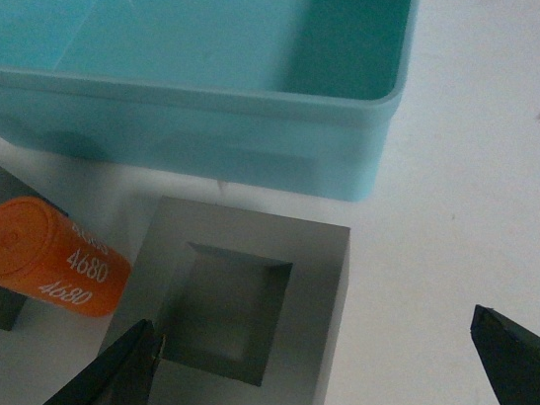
Quick check: fingertips to the box at (x=241, y=288), along the approach axis, how far in centimetres? Answer: 6.0
left/right distance from the fingertips to the orange cylinder at (x=29, y=250)
[centimetres] Positive means right. Answer: -12.2
The box at (x=241, y=288) sideways from the fingers: how far in centimetres? Count right as positive. Answer: -1.8
